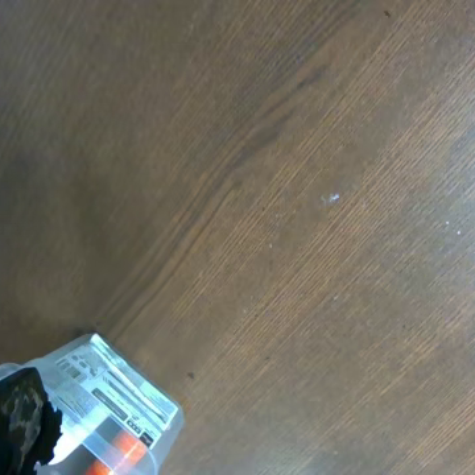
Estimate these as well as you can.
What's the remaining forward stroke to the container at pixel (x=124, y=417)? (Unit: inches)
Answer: 5.7
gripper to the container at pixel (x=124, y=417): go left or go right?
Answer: left
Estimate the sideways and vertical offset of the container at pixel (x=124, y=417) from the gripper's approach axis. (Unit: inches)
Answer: left: 3.5, down: 6.6
